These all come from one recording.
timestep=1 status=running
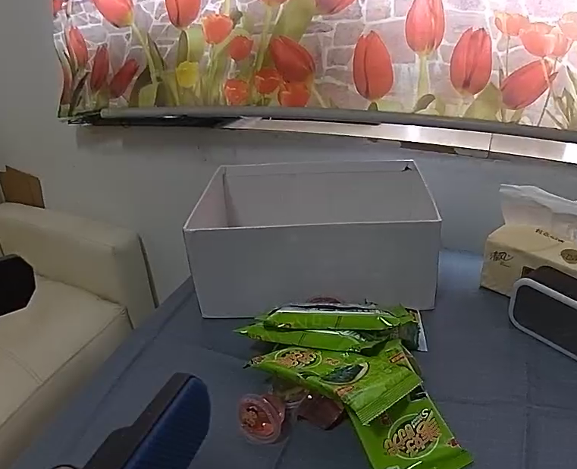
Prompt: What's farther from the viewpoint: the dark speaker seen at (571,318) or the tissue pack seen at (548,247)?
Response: The tissue pack.

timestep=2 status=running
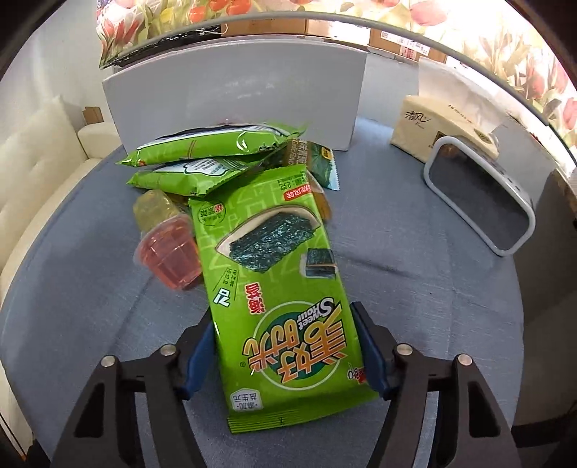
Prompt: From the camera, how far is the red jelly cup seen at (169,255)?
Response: 11.7 cm.

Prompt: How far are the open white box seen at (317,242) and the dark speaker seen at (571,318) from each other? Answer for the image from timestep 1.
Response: 28.5 cm.

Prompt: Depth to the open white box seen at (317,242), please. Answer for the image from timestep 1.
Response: 50.5 cm.

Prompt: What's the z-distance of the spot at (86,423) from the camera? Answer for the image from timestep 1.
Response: 42.3 cm.

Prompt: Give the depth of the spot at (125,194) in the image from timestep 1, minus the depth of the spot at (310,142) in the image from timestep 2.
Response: 84.6 cm.

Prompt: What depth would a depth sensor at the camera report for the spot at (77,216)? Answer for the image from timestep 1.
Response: 117.3 cm.

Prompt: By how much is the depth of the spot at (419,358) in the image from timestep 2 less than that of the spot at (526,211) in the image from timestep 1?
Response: 44.2 cm.

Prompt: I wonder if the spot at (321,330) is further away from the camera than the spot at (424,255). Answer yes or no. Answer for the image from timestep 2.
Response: No.

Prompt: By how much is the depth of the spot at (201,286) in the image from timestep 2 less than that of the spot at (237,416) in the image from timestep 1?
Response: 29.0 cm.

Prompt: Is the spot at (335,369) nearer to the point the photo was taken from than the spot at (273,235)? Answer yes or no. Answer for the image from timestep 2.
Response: Yes.

